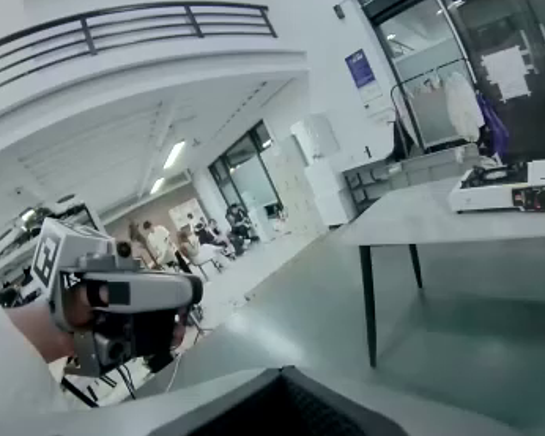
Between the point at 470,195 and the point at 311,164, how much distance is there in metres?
2.963

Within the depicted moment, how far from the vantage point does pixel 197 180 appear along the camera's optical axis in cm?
561.2

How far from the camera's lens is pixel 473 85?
78.80 inches

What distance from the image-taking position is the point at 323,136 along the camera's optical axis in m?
3.374

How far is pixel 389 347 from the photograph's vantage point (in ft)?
3.539

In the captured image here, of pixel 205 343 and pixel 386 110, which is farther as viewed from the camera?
pixel 386 110

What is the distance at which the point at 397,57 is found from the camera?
8.477 ft

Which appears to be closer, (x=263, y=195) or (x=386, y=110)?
(x=386, y=110)

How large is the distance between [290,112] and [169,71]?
211.2cm

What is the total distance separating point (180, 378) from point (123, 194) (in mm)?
4749

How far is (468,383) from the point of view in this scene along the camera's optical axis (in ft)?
2.151

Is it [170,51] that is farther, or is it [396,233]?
[170,51]

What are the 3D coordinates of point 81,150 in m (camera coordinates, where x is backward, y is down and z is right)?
(-2.753, -0.997, -2.576)

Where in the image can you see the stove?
(503, 192)

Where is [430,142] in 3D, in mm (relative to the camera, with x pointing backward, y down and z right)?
(-2728, -1043, 2028)

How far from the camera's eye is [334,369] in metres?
1.106

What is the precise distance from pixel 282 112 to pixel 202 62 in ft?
5.868

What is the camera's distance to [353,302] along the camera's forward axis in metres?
1.627
